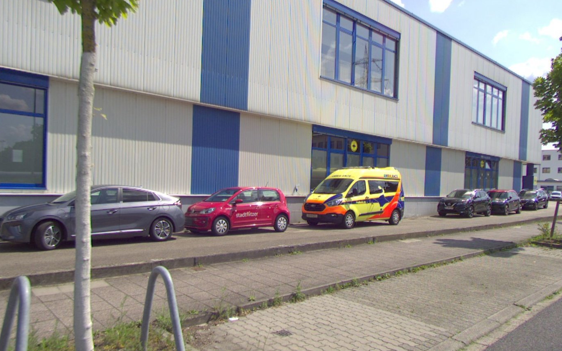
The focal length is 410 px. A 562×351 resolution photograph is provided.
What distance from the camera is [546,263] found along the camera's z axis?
890 cm

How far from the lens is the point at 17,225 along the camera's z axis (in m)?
8.37

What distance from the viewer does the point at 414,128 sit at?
896 inches

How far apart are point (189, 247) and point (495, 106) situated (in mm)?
31773

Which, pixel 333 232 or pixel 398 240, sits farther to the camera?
pixel 333 232

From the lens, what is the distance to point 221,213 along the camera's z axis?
39.7 ft

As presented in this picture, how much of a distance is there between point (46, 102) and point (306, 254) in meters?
7.93

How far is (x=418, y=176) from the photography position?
2389 cm

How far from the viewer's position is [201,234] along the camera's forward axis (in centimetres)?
1211

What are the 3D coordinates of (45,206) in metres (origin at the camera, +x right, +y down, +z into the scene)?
(-5.25, 0.66, 8.80)

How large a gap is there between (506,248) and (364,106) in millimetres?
10269

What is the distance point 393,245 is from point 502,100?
92.4ft

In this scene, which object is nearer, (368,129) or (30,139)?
(30,139)

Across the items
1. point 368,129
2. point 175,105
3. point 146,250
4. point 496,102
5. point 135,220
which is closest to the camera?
point 146,250

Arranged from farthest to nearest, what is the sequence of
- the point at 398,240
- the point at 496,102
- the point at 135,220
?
the point at 496,102, the point at 398,240, the point at 135,220

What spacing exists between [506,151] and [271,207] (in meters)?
25.8

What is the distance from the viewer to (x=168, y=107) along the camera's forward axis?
13.0m

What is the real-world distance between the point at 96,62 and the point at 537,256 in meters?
10.5

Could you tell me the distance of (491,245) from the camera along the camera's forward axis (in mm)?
10654

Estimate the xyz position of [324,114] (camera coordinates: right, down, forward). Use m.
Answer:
(1.82, -2.52, 17.59)

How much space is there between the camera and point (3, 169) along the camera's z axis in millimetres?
9936

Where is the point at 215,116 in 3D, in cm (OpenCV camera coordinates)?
(-230, -201, 1424)

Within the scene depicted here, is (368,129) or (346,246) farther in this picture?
(368,129)
